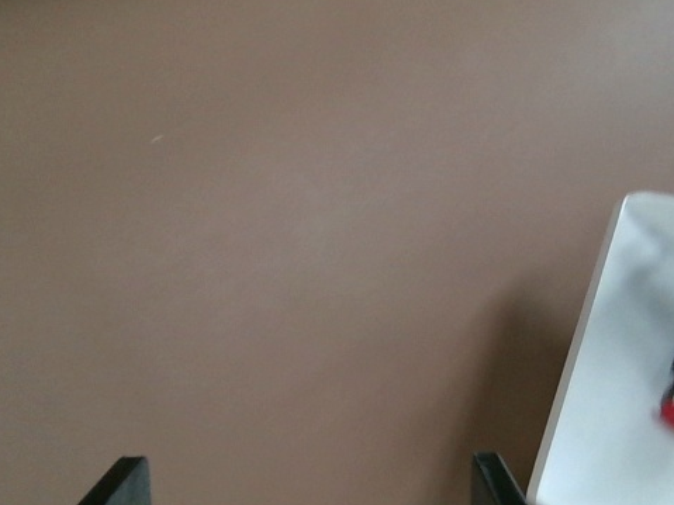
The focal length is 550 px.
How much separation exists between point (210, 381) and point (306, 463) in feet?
0.35

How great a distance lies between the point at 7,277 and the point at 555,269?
1.690 ft

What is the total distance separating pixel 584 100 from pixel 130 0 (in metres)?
0.52

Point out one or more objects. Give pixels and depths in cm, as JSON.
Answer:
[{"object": "drawer", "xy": [626, 481], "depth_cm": 38.7}]

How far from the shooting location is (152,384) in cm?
43.1

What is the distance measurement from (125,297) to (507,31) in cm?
52.1

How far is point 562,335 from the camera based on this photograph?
567mm

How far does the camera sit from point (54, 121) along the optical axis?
0.46 metres

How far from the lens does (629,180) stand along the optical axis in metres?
0.65

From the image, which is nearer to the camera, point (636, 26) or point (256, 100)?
point (256, 100)

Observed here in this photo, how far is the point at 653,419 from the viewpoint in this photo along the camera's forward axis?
412 mm

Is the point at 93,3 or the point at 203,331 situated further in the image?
the point at 93,3

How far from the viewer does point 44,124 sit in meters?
0.45

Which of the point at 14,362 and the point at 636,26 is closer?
the point at 14,362

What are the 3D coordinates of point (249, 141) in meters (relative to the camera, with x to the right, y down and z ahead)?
(-0.081, -0.103, 0.508)

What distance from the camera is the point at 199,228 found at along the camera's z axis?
47.4 cm

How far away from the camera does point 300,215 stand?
0.51m

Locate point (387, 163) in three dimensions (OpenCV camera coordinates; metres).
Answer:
(0.051, -0.089, 0.550)
